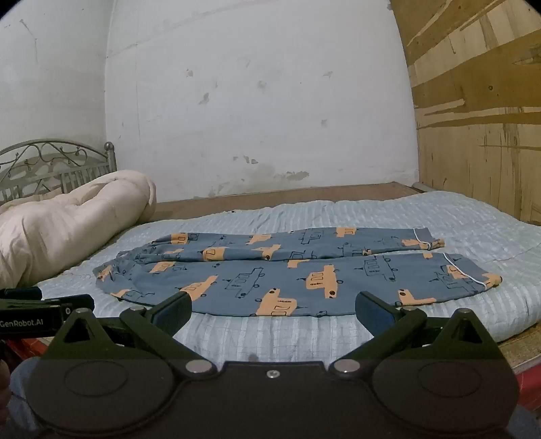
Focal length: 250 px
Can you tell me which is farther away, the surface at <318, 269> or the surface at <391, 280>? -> The surface at <318, 269>.
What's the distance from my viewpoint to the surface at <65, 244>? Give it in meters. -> About 0.50 metres.
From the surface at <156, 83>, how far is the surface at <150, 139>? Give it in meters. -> About 0.44 metres.
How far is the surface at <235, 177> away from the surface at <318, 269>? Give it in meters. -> About 1.38 metres.
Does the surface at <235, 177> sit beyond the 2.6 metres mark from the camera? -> No.
